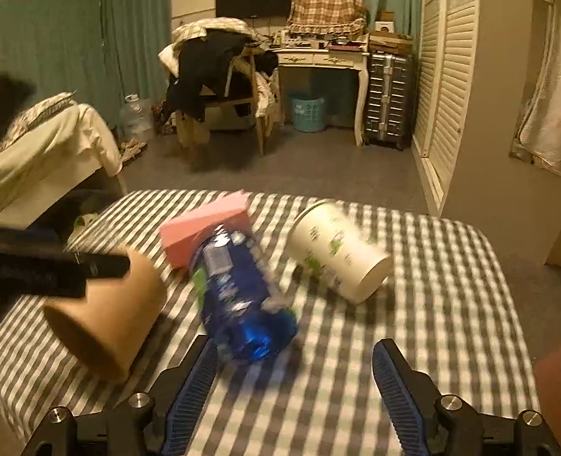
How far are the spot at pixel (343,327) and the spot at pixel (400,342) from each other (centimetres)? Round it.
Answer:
5 centimetres.
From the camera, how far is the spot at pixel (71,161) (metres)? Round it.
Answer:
1.15 metres.
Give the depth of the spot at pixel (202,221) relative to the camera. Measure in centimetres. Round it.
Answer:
29 centimetres.
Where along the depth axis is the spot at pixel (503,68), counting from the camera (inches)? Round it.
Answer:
26 inches.
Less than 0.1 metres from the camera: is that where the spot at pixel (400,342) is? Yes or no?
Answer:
No.
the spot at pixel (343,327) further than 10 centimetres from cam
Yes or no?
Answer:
Yes.
